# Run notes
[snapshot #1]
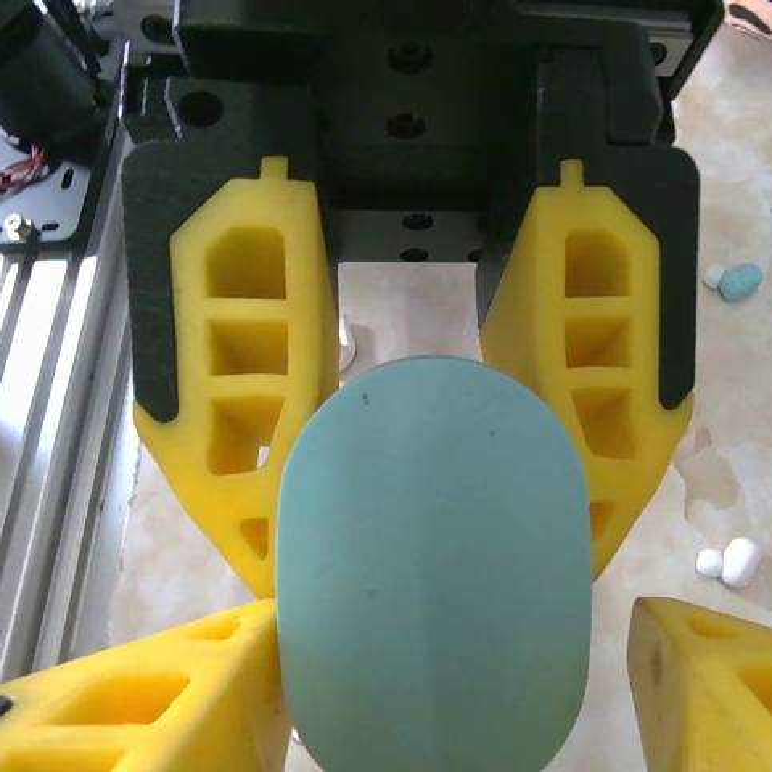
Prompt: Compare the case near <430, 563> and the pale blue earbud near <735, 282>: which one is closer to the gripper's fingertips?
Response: case

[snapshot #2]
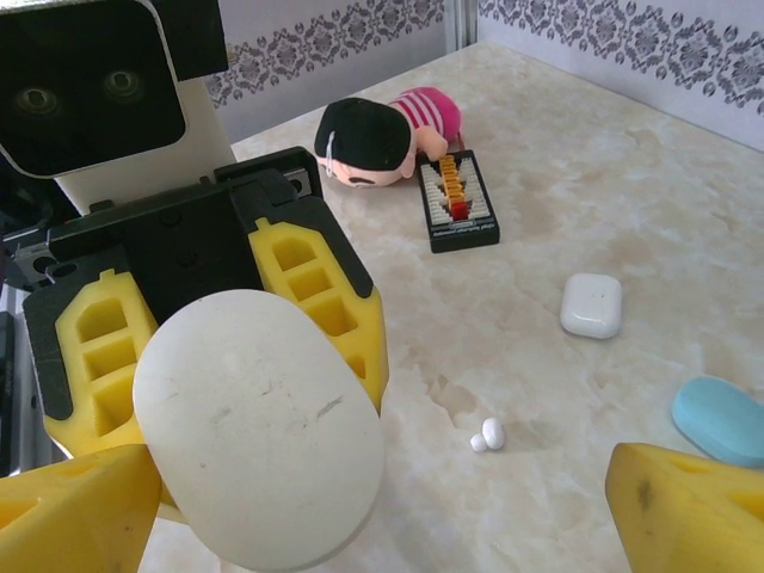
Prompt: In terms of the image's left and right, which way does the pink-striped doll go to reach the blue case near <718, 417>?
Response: right

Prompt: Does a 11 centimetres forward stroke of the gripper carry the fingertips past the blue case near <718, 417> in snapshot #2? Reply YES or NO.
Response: NO.

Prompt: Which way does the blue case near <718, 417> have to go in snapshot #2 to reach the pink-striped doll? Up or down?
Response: up

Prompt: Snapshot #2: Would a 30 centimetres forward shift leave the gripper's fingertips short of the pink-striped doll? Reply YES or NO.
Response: YES.

